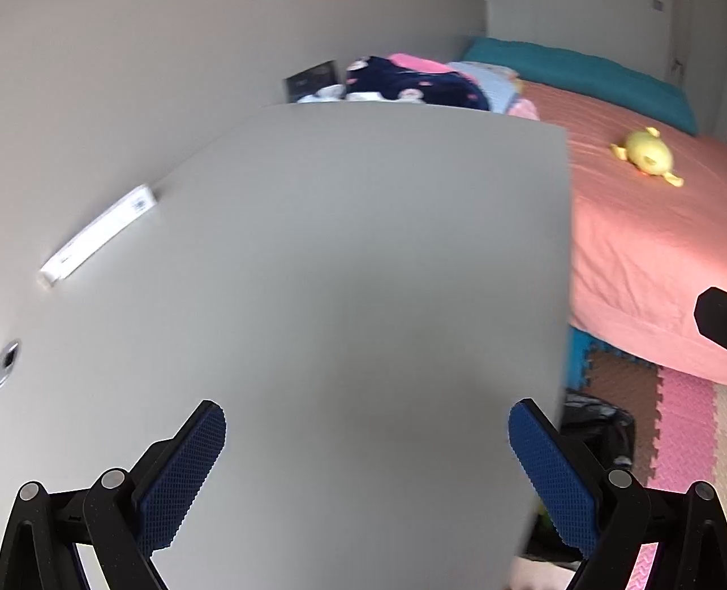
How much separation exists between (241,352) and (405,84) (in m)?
0.64

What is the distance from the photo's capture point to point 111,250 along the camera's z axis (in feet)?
1.03

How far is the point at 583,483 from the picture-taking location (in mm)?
60

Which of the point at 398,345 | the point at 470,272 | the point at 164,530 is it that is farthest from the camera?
the point at 470,272

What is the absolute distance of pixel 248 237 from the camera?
278 millimetres

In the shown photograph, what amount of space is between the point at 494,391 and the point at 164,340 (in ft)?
0.70

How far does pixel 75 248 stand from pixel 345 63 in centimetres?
71.2

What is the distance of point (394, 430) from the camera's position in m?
0.16

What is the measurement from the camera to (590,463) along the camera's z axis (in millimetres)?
67

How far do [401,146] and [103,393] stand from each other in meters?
0.36

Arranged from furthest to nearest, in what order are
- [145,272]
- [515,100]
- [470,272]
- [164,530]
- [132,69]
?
[515,100], [132,69], [145,272], [470,272], [164,530]

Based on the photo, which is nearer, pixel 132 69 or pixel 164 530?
pixel 164 530

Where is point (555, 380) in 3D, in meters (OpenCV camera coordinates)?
(0.102, 0.044, 0.162)

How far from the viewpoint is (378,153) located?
0.35m

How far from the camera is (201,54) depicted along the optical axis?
390 millimetres

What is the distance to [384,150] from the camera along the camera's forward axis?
35.5cm

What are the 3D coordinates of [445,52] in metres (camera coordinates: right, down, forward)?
(0.371, -1.135, 1.303)

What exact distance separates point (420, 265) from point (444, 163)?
0.496 ft

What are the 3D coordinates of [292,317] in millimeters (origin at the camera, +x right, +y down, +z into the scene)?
(-44, 14, 213)

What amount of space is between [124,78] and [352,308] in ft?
1.40

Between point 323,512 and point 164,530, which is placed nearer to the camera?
point 164,530

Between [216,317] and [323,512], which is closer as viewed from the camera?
[323,512]

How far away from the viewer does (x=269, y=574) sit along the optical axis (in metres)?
0.11
